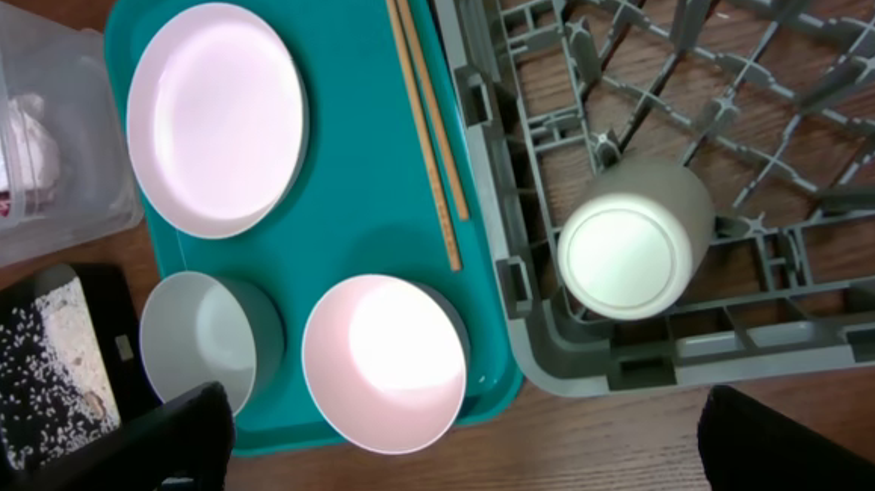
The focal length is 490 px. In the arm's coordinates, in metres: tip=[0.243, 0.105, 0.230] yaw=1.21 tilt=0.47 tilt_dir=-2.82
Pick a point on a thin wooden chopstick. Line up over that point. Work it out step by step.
Thin wooden chopstick: pixel (443, 212)
Going straight down, the gripper lands at: (578, 263)
Gap right in the image ≈ -0.093 m
Gap up in the image ≈ 0.031 m
Image right, in the arm's axes = (cos(yaw), sin(yaw)) = (cos(1.21), sin(1.21)) = (0.353, 0.936)
Image up, in the arm's axes = (-sin(yaw), cos(yaw)) = (-0.936, 0.353)
Move = gap right × image right + gap up × image up = -0.093 × (0.353, 0.936) + 0.031 × (-0.936, 0.353) = (-0.062, -0.076) m
Goal = tip + move = (0.243, 0.105) + (-0.062, -0.076) = (0.181, 0.029) m
Distance to move = √((-0.062)² + (-0.076)²) = 0.098 m
Lined up before the move (within 0.02 m)? 0.098 ≥ 0.02, so no
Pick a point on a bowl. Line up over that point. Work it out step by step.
Bowl: pixel (386, 340)
Going straight down, the gripper lands at: (578, 263)
Gap right in the image ≈ -0.138 m
Gap up in the image ≈ -0.065 m
Image right, in the arm's axes = (cos(yaw), sin(yaw)) = (cos(1.21), sin(1.21)) = (0.353, 0.936)
Image up, in the arm's axes = (-sin(yaw), cos(yaw)) = (-0.936, 0.353)
Move = gap right × image right + gap up × image up = -0.138 × (0.353, 0.936) + (-0.065) × (-0.936, 0.353) = (0.012, -0.152) m
Goal = tip + move = (0.243, 0.105) + (0.012, -0.152) = (0.255, -0.047) m
Distance to move = √(0.012² + (-0.152)²) = 0.152 m
Lined up before the move (within 0.02 m)? 0.152 ≥ 0.02, so no
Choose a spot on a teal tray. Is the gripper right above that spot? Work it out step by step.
Teal tray: pixel (352, 224)
Going straight down, the gripper lands at: (578, 263)
Gap right in the image ≈ -0.170 m
Gap up in the image ≈ 0.020 m
Image right, in the arm's axes = (cos(yaw), sin(yaw)) = (cos(1.21), sin(1.21)) = (0.353, 0.936)
Image up, in the arm's axes = (-sin(yaw), cos(yaw)) = (-0.936, 0.353)
Move = gap right × image right + gap up × image up = -0.170 × (0.353, 0.936) + 0.020 × (-0.936, 0.353) = (-0.079, -0.152) m
Goal = tip + move = (0.243, 0.105) + (-0.079, -0.152) = (0.164, -0.047) m
Distance to move = √((-0.079)² + (-0.152)²) = 0.171 m
Lined up (within 0.02 m)? 0.171 ≥ 0.02, so no
